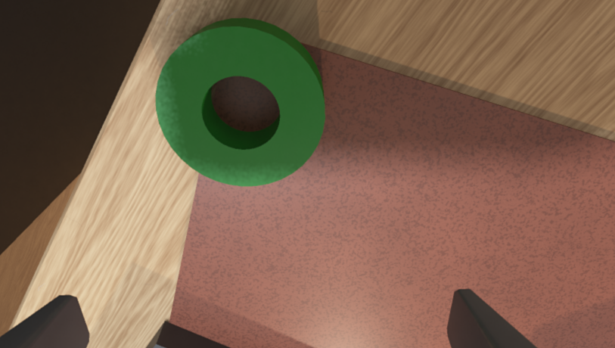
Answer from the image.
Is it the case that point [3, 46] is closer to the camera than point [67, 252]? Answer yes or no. No
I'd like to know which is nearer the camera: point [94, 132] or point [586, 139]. Point [586, 139]
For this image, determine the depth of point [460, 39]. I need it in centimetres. ~17.4 cm
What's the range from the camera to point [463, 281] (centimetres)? ~24.0 cm
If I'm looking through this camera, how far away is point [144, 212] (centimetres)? ~21.8 cm
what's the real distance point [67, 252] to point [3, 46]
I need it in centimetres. ~28.1 cm
